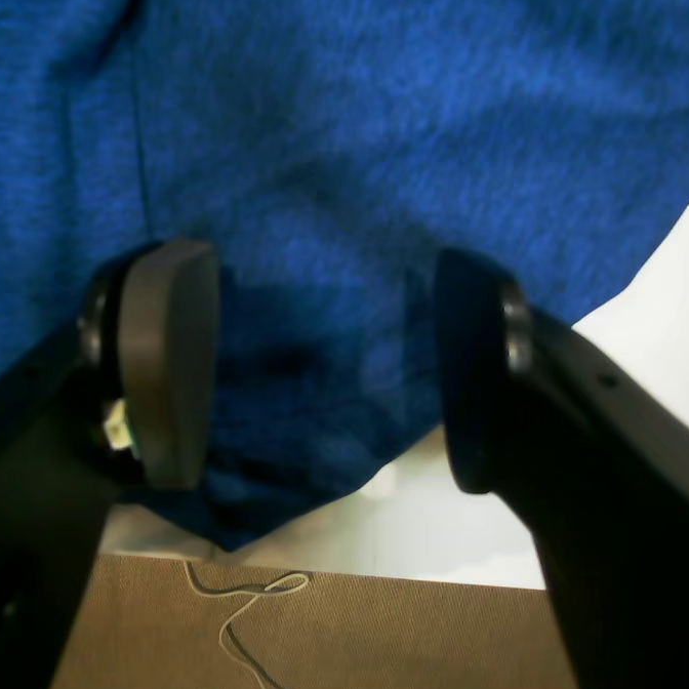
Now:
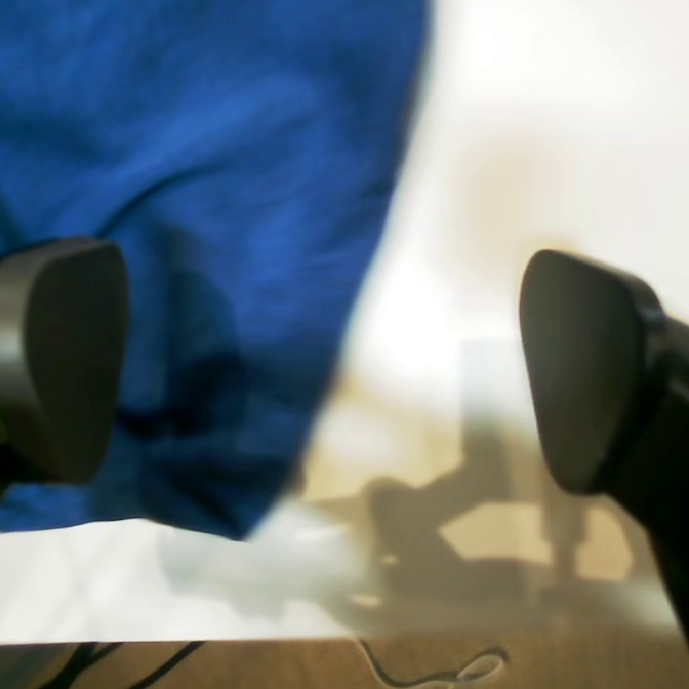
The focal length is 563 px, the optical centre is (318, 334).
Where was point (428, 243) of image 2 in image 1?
[651, 290]
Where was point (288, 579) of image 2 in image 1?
[417, 530]
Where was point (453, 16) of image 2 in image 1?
out of view
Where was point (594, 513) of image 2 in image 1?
hidden
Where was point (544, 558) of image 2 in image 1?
hidden
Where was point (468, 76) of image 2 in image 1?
out of view
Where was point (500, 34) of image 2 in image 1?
out of view
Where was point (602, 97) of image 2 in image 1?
out of view
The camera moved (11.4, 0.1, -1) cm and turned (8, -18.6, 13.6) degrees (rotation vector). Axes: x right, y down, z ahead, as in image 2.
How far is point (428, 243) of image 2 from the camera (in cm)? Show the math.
In image 1: (651, 290)
Lens distortion: small
Without the rotation = (651, 290) rotated by (-8, 18.6, -13.6) degrees = (942, 242)
Parallax in x = 942 - 428 = 514 px
Pixels from centre = 942 - 318 = 624 px
Depth = (focal length * move right - pixels from centre * move ahead) / parallax = (563 * 11.4 - 624 * (-1)) / 514 = (6418.2 - (-624)) / 514 = 7042.2 / 514 = 13.7 cm
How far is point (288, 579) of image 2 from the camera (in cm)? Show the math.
In image 1: (417, 530)
Lens distortion: small
Without the rotation = (417, 530) rotated by (-8, 18.6, -13.6) degrees = (704, 599)
Parallax in x = 704 - 288 = 416 px
Pixels from centre = 704 - 318 = 386 px
Depth = (focal length * move right - pixels from centre * move ahead) / parallax = (563 * 11.4 - 386 * (-1)) / 416 = (6418.2 - (-386)) / 416 = 6804.2 / 416 = 16.4 cm
